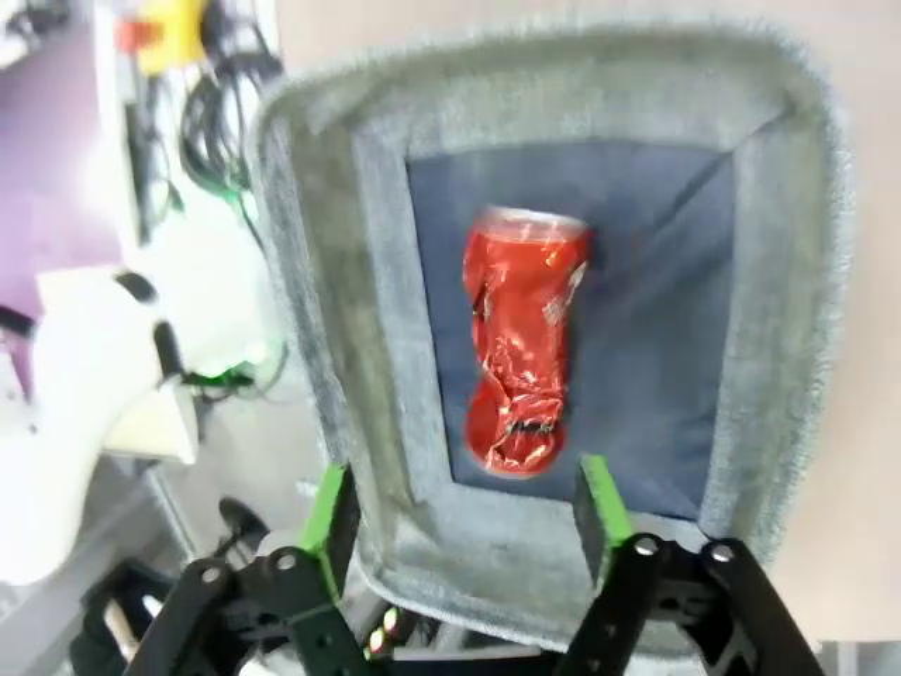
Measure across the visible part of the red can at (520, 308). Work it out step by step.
Real span ≈ 13.3 cm
Opposite edges: (495, 473), (535, 211)
Apparent span = √((535 − 495)² + (473 − 211)²) = 265 px
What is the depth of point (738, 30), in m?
0.106
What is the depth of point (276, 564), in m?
0.101
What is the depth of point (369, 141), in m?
0.247
